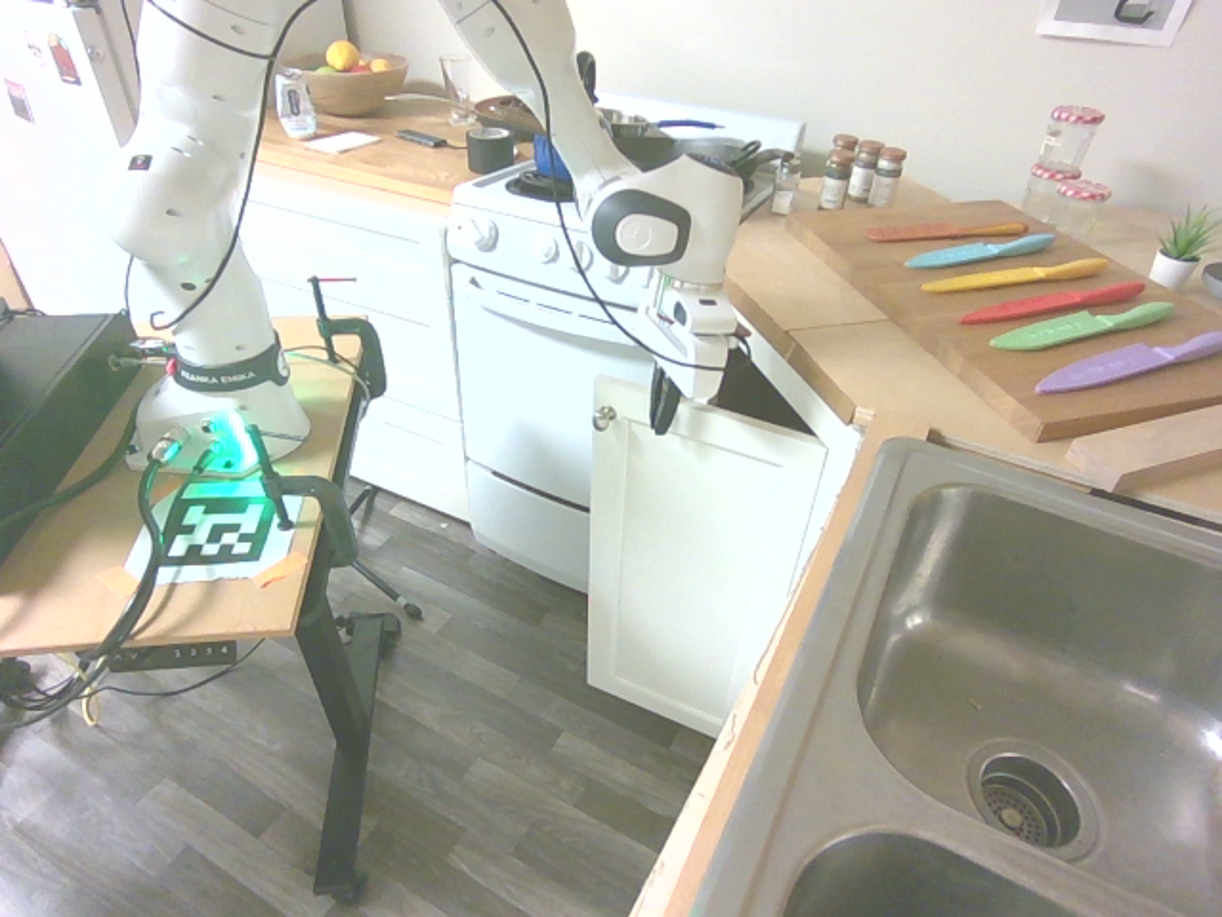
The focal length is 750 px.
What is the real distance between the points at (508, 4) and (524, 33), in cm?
2.6
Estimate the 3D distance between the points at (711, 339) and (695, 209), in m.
0.144
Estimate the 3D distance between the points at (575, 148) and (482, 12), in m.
0.211
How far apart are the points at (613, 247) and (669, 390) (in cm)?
21.5
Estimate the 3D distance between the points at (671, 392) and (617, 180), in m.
0.271
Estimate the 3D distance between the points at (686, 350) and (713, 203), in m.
0.168
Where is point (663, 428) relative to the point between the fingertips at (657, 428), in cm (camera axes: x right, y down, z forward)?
0.7, 0.0, -0.8
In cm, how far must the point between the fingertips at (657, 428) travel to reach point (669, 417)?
2.8
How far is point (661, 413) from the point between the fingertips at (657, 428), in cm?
3.4
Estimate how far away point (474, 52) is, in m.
0.724
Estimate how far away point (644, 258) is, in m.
0.828
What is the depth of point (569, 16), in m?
0.721
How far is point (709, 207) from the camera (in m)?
0.826
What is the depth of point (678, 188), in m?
0.817
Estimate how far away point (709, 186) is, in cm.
81.7
